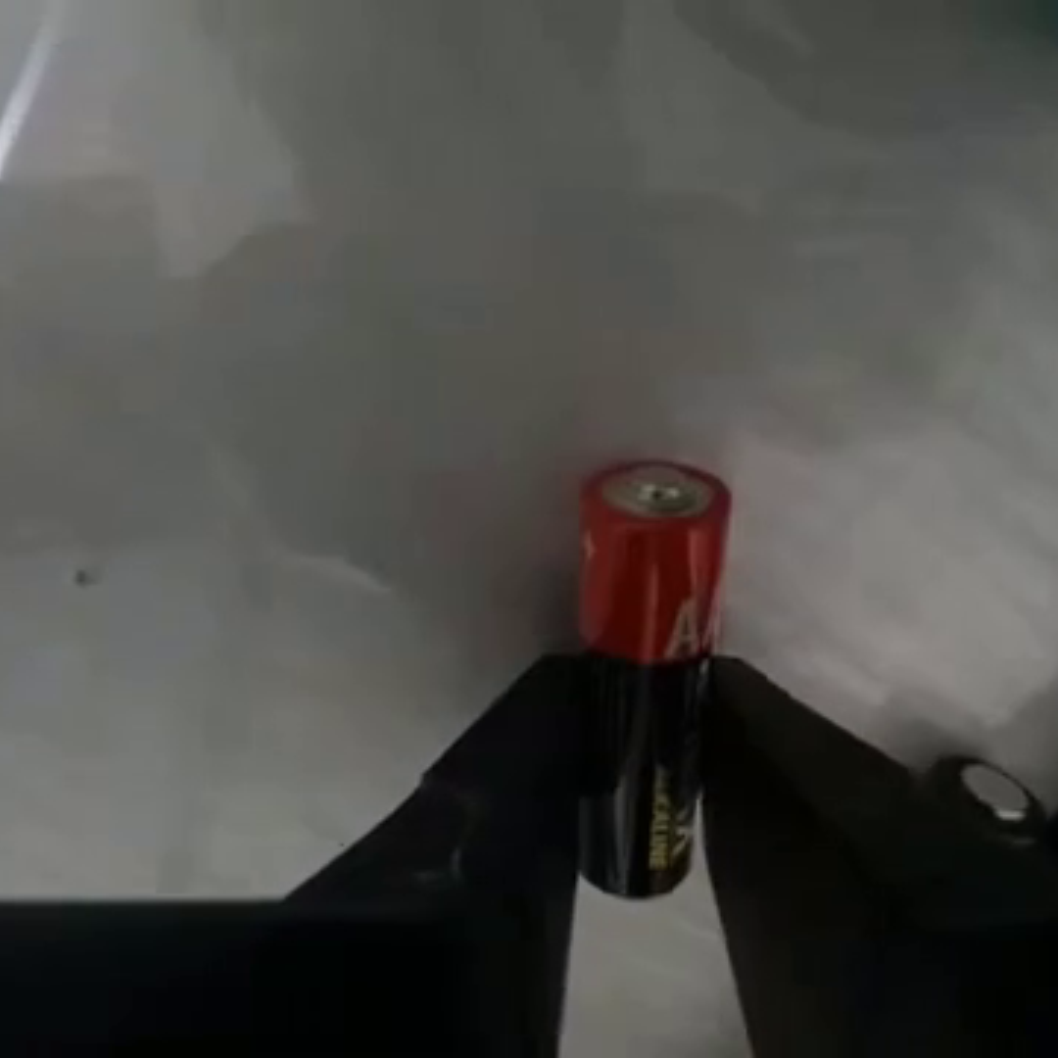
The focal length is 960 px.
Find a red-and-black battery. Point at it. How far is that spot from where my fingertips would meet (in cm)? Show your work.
Where the fingertips would meet: pixel (633, 696), depth ~ 10.9 cm
Red-and-black battery: pixel (659, 504), depth ~ 9.0 cm
Ahead = object depth - fingertip depth = 9.0 - 10.9 = -1.9 cm
Right of the fingertips ~ 0.1 cm
Down from the fingertips ~ -2.1 cm
Total distance = sqrt(ahead**2 + right**2 + down**2) = sqrt((-1.9)**2 + 0.1**2 + (-2.1)**2) = 2.8 cm
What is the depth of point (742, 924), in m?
0.088
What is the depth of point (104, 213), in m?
0.080
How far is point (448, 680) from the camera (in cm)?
10.7
